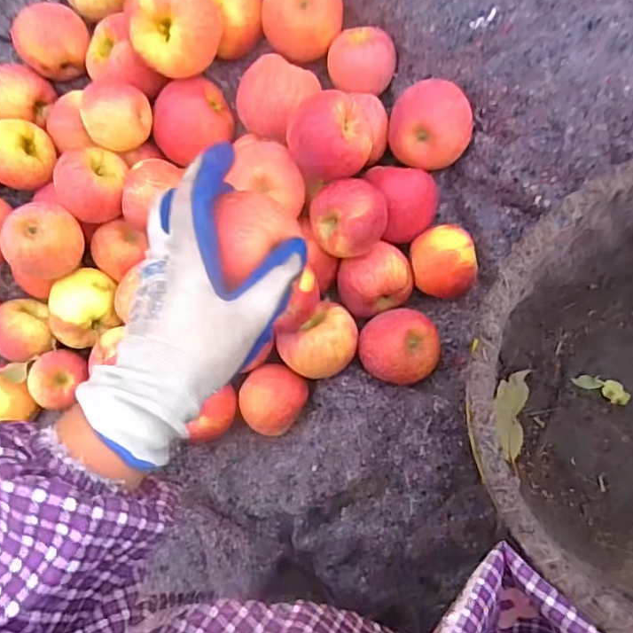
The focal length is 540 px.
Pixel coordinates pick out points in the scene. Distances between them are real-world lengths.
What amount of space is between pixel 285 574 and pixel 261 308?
370mm

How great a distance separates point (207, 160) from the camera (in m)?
0.32

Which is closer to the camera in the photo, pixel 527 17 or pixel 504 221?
pixel 527 17

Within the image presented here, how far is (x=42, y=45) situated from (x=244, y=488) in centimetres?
49.7

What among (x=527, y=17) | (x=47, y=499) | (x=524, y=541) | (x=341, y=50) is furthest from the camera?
(x=341, y=50)

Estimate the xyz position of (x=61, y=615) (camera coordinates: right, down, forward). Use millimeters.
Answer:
(-120, 141, 243)

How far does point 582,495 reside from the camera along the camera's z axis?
51.1 centimetres

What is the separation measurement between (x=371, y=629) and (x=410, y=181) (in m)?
0.38

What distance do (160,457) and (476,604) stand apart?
20.0 centimetres

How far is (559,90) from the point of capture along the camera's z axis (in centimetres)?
48.7

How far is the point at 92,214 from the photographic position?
0.54 metres

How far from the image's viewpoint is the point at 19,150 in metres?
0.55

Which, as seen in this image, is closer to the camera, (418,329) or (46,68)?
(418,329)

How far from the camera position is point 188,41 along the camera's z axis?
1.688 feet

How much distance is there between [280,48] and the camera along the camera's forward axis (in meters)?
0.56

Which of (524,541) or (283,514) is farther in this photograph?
(283,514)

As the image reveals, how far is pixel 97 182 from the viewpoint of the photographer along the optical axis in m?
0.53

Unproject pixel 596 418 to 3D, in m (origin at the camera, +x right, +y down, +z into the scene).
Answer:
(0.274, 0.101, 0.526)

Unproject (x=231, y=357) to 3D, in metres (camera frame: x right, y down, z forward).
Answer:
(-0.045, 0.022, 0.284)

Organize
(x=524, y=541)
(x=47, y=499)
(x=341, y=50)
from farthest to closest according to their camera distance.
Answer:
(x=341, y=50), (x=524, y=541), (x=47, y=499)

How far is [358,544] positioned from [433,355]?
0.20m

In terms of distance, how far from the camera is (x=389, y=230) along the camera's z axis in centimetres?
53.1

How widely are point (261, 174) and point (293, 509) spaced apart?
1.052ft
